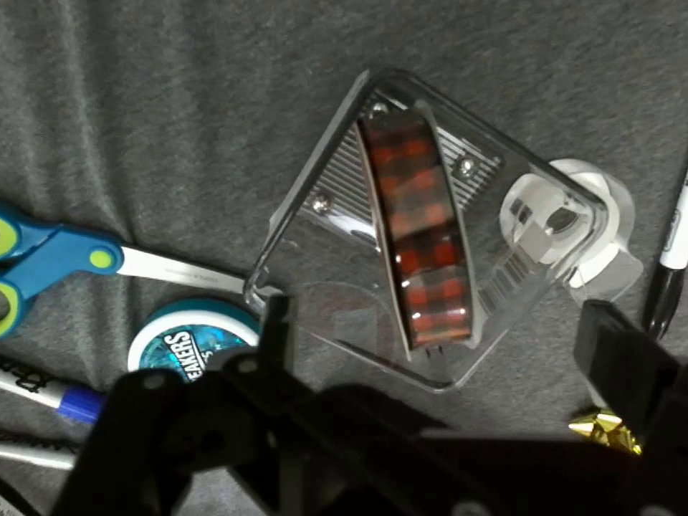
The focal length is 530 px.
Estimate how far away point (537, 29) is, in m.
0.230
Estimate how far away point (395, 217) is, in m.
0.165
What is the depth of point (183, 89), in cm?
23.1
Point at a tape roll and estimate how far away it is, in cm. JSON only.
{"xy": [419, 226], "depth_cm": 16.4}
